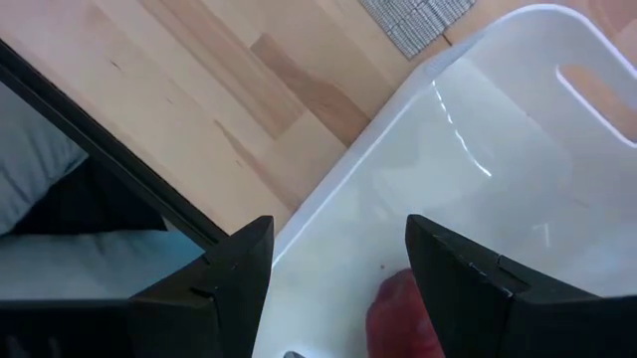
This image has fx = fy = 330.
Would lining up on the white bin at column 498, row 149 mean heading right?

Yes

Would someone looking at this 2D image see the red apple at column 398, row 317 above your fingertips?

No

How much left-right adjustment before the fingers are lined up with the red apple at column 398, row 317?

Right 3.3 cm

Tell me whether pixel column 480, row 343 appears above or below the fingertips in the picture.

Below

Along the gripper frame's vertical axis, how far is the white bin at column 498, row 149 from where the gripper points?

Up 0.3 cm

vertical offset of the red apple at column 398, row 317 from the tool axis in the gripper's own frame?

Down 7.7 cm

